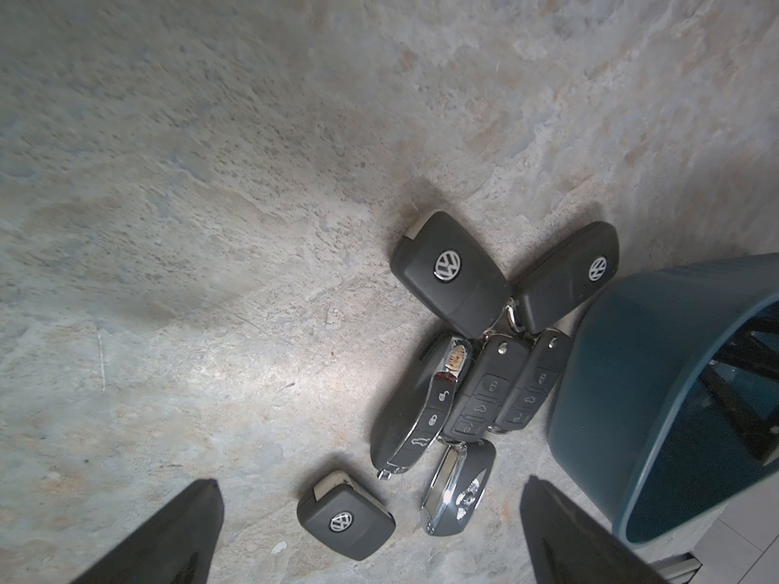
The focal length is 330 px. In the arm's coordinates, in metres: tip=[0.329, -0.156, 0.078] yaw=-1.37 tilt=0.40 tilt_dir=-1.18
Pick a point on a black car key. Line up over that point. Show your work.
Black car key: at (442, 264)
Spot straight below the gripper: (318, 369)
Error right in the image ~ 0.049 m
Error up in the image ~ 0.046 m
Image right, in the arm's axes = (cos(yaw), sin(yaw)) = (cos(-1.37), sin(-1.37)) = (0.199, -0.980)
Image up, in the arm's axes = (-sin(yaw), cos(yaw)) = (0.980, 0.199)
Move = error right * image right + error up * image up = 0.049 * (0.199, -0.980) + 0.046 * (0.980, 0.199) = (0.055, -0.039) m
New position = tip + move = (0.329, -0.156) + (0.055, -0.039) = (0.384, -0.195) m
Distance to move = sqrt(0.055**2 + (-0.039)**2) = 0.067 m
Lined up to begin with (within 0.02 m)? 0.067 >= 0.02, so no
